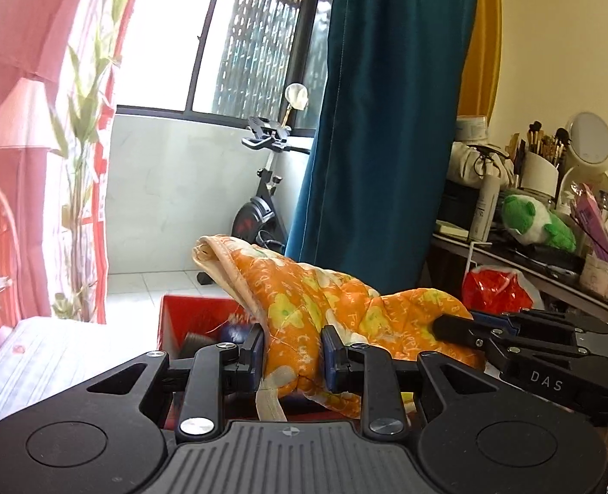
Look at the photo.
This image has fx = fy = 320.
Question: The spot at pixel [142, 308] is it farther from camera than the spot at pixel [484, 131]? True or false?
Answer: true

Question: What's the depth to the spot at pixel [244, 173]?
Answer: roughly 2.15 m

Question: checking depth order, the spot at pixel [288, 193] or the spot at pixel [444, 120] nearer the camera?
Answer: the spot at pixel [444, 120]

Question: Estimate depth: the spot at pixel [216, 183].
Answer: roughly 2.07 m

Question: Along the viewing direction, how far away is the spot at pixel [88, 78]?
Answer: roughly 0.56 m

